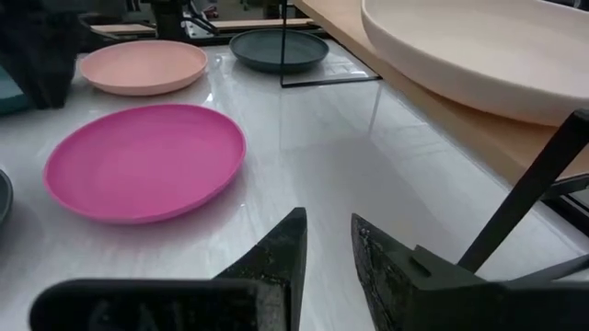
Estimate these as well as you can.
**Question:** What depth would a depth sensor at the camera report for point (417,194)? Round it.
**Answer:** about 34 centimeters

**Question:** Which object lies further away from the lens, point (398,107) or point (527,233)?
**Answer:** point (398,107)

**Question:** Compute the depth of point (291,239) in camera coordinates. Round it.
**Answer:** about 8 centimeters

